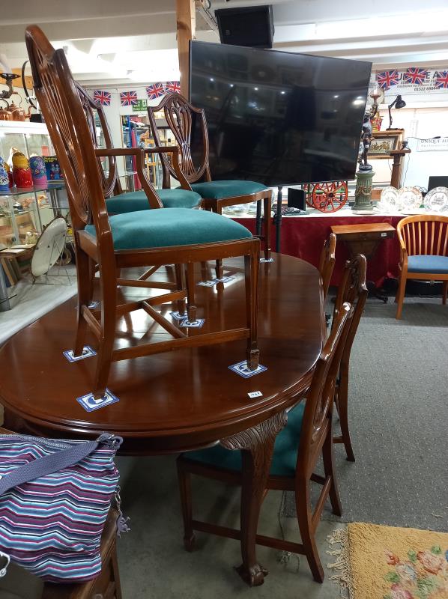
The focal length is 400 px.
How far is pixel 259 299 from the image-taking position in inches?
72.7

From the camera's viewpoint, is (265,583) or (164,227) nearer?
(164,227)

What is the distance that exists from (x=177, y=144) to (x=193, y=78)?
0.58m

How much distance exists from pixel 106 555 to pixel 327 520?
1.04 m

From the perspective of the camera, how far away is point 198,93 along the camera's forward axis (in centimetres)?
282

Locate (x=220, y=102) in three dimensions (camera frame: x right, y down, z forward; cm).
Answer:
(-2, -143, 291)

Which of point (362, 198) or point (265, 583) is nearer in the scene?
point (265, 583)

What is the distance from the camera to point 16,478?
27.8 inches

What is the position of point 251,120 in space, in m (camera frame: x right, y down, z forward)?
(0.21, -1.37, 3.07)

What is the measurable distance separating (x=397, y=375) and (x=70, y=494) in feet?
7.48

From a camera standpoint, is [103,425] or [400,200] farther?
[400,200]

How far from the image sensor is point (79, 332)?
1.32 meters

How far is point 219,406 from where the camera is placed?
1.04 meters

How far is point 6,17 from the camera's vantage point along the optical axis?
4.84 meters

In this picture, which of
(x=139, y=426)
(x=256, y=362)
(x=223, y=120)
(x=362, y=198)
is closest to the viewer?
(x=139, y=426)

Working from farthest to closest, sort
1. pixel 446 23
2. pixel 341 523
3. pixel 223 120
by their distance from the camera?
pixel 446 23 → pixel 223 120 → pixel 341 523

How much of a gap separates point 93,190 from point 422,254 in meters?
3.74

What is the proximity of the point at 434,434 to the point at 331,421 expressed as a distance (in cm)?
90

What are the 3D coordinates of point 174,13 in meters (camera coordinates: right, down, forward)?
(-0.58, -3.40, 4.79)

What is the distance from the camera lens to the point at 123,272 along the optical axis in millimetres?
2582

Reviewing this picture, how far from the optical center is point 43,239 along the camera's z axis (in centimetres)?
216

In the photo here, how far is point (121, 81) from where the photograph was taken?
8055mm

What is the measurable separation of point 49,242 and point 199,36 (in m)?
4.89
